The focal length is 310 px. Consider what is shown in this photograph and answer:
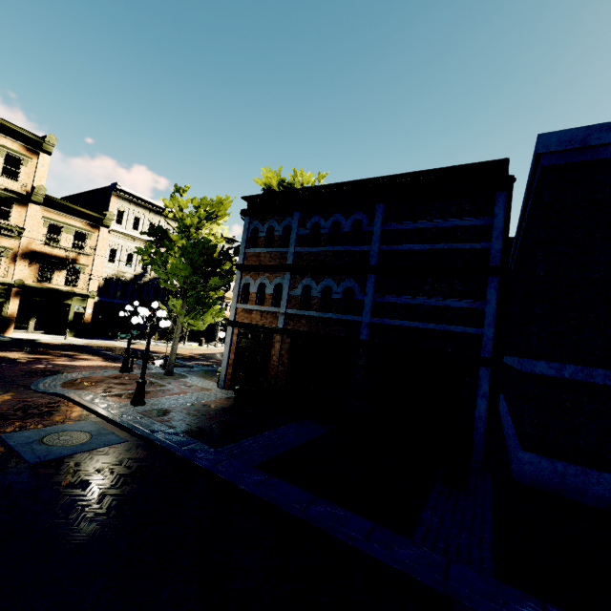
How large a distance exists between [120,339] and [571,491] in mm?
33194

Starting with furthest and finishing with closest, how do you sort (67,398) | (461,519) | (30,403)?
(67,398), (30,403), (461,519)

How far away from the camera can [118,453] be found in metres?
7.41

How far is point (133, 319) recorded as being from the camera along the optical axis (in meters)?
10.4

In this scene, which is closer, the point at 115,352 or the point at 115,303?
the point at 115,352

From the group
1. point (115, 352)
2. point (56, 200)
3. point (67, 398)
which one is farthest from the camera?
point (56, 200)

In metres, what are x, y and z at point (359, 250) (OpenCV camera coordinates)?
(2.17, -2.21, 12.28)

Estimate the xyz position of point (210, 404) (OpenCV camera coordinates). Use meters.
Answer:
(-3.80, 3.95, 12.21)

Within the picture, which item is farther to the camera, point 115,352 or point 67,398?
point 115,352

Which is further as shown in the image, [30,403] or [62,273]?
[62,273]

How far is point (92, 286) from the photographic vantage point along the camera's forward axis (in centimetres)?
2706

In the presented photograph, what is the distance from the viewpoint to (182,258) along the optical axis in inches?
637

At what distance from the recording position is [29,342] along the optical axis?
21594mm

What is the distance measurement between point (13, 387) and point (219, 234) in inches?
490

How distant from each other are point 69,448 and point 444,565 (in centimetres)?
829

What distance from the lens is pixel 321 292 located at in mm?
12930

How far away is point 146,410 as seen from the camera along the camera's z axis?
1041 cm

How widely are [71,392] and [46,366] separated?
20.1 ft

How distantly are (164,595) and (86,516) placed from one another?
7.42 ft

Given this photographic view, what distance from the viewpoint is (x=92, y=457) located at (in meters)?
7.06

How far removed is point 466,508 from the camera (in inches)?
269

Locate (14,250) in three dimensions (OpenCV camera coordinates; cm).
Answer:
(-2163, -409, 2273)

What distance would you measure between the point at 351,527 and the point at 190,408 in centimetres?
773
